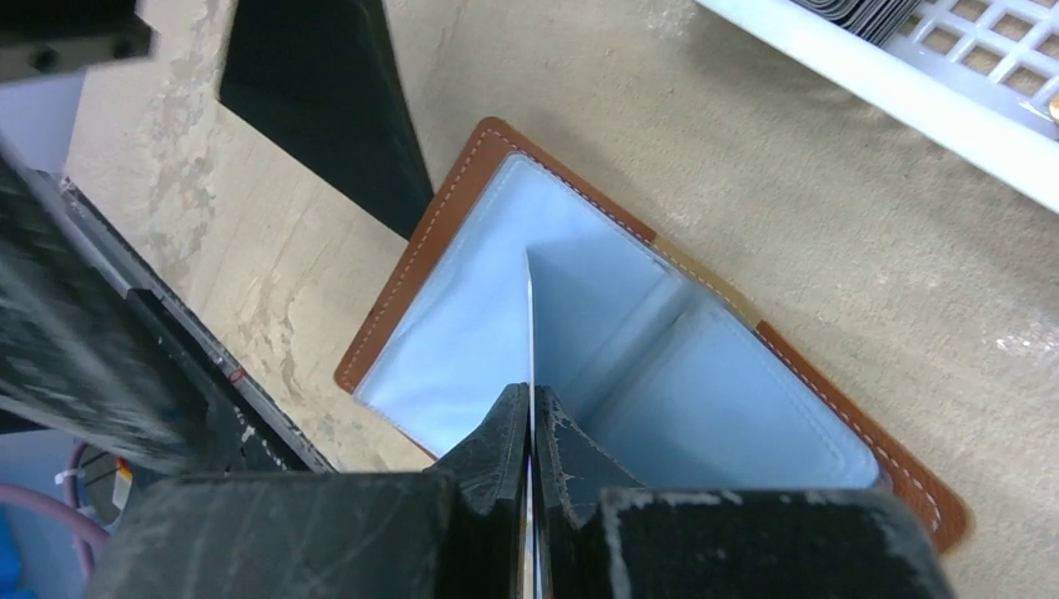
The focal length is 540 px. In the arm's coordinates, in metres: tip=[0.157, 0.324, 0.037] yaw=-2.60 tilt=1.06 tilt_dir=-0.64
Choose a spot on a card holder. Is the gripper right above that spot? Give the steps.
Card holder: pixel (542, 293)
Spot straight below the gripper: (582, 399)
Gap right in the picture ≈ 0.002 m
Gap up in the picture ≈ 0.030 m
Picture right, in the arm's axes = (cos(yaw), sin(yaw)) = (cos(-2.60), sin(-2.60)) = (-0.857, -0.516)
Picture up, in the arm's axes = (-sin(yaw), cos(yaw)) = (0.516, -0.857)
Move = gap right * picture right + gap up * picture up = 0.002 * (-0.857, -0.516) + 0.030 * (0.516, -0.857) = (0.014, -0.027) m
Goal = tip + move = (0.157, 0.324) + (0.014, -0.027) = (0.171, 0.297) m
Length of the move = sqrt(0.014^2 + (-0.027)^2) = 0.030 m
Lined up (within 0.02 m)? 0.030 >= 0.02, so no
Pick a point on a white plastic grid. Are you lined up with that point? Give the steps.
White plastic grid: pixel (979, 44)
Spot straight below the gripper: (582, 399)
Gap right in the picture ≈ 0.104 m
Gap up in the picture ≈ 0.079 m
Picture right, in the arm's axes = (cos(yaw), sin(yaw)) = (cos(-2.60), sin(-2.60)) = (-0.857, -0.516)
Picture up, in the arm's axes = (-sin(yaw), cos(yaw)) = (0.516, -0.857)
Move = gap right * picture right + gap up * picture up = 0.104 * (-0.857, -0.516) + 0.079 * (0.516, -0.857) = (-0.048, -0.121) m
Goal = tip + move = (0.157, 0.324) + (-0.048, -0.121) = (0.109, 0.203) m
Length of the move = sqrt((-0.048)^2 + (-0.121)^2) = 0.130 m
Lined up (within 0.02 m)? 0.130 >= 0.02, so no
